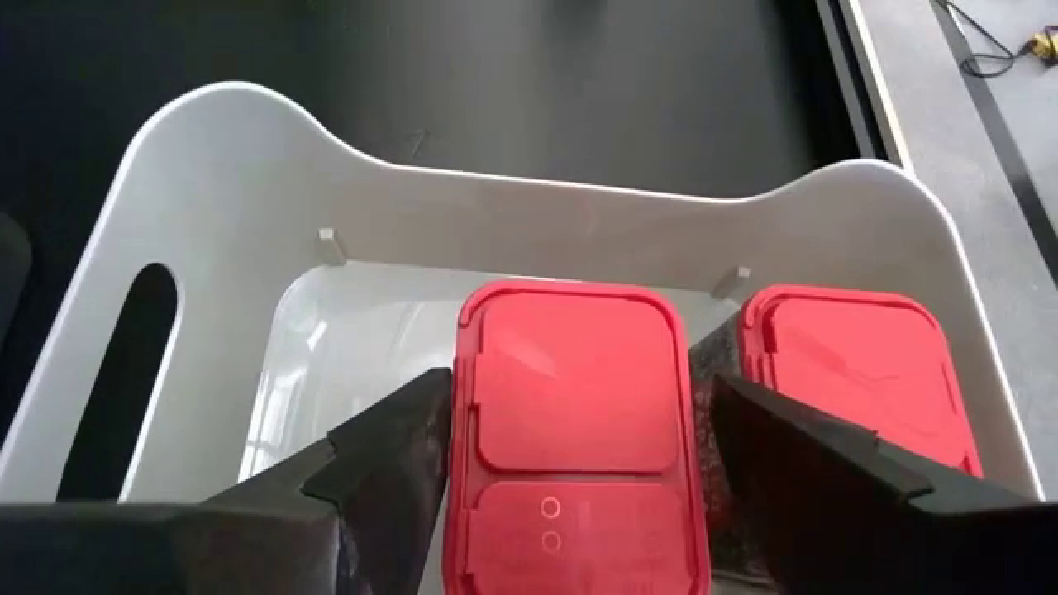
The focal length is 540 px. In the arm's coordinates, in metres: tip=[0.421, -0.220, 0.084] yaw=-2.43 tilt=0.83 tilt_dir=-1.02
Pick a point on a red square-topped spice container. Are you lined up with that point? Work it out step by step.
Red square-topped spice container: at (576, 433)
Spot straight below the gripper: (586, 390)
Gap right in the image ~ -0.004 m
Gap up in the image ~ -0.011 m
Image right, in the arm's axes = (cos(yaw), sin(yaw)) = (cos(-2.43), sin(-2.43)) = (-0.757, -0.653)
Image up, in the arm's axes = (-sin(yaw), cos(yaw)) = (0.653, -0.757)
Move = gap right * image right + gap up * image up = -0.004 * (-0.757, -0.653) + (-0.011) * (0.653, -0.757) = (-0.004, 0.011) m
Goal = tip + move = (0.421, -0.220) + (-0.004, 0.011) = (0.417, -0.209) m
Distance to move = sqrt((-0.004)**2 + 0.011**2) = 0.012 m
Lined up (within 0.02 m)? 0.012 < 0.02, so yes
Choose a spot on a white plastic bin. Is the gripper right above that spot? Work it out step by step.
White plastic bin: at (232, 182)
Spot straight below the gripper: (586, 390)
Gap right in the image ~ -0.085 m
Gap up in the image ~ 0.053 m
Image right, in the arm's axes = (cos(yaw), sin(yaw)) = (cos(-2.43), sin(-2.43)) = (-0.757, -0.653)
Image up, in the arm's axes = (-sin(yaw), cos(yaw)) = (0.653, -0.757)
Move = gap right * image right + gap up * image up = -0.085 * (-0.757, -0.653) + 0.053 * (0.653, -0.757) = (0.099, 0.015) m
Goal = tip + move = (0.421, -0.220) + (0.099, 0.015) = (0.520, -0.205) m
Distance to move = sqrt(0.099**2 + 0.015**2) = 0.100 m
Lined up (within 0.02 m)? 0.100 >= 0.02, so no
